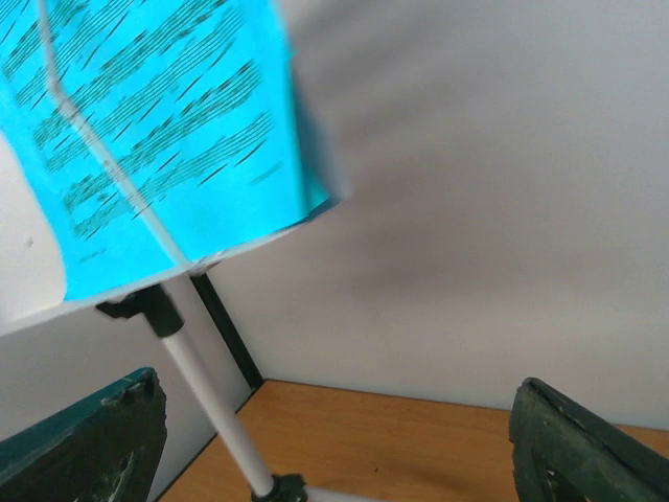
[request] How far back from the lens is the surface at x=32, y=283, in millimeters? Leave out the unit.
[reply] 286
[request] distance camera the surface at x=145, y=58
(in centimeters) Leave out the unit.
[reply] 18.1
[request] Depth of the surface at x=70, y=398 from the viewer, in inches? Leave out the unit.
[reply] 28.8
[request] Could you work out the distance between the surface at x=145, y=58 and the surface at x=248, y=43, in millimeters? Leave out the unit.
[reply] 61
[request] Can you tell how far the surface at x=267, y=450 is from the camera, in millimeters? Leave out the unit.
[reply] 770
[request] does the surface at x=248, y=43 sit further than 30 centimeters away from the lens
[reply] No.
